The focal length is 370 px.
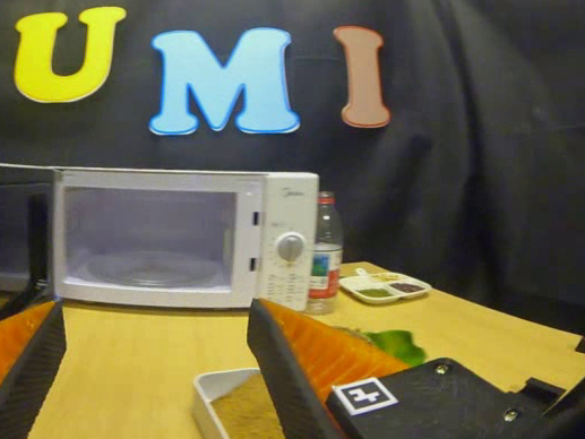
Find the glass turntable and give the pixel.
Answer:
(144, 268)

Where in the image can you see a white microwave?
(183, 238)

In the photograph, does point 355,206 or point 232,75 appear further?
point 355,206

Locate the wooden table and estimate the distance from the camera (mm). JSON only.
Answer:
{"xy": [128, 407], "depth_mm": 282}

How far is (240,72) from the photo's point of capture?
2.615 ft

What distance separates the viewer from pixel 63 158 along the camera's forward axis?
2.403 ft

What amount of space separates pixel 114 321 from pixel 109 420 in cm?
23.5

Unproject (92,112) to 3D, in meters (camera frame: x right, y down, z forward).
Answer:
(-0.456, -0.283, 0.731)

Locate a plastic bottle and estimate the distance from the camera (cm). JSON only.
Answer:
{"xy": [325, 254], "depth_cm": 56.1}

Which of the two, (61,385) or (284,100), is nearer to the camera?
(61,385)

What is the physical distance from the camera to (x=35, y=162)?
715 mm

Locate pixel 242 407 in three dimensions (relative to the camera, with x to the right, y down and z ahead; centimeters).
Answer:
(-2.2, 16.2, 24.4)

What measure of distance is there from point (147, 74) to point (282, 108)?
0.333 m

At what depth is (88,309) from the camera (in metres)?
0.486

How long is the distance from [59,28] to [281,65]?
0.591 metres

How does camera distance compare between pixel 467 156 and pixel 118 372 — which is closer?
pixel 118 372

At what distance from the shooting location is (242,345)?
0.448m

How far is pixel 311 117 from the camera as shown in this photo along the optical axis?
849 millimetres

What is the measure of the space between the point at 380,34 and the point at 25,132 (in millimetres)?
991

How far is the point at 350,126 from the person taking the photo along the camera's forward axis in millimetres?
880

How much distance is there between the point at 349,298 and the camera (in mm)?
655
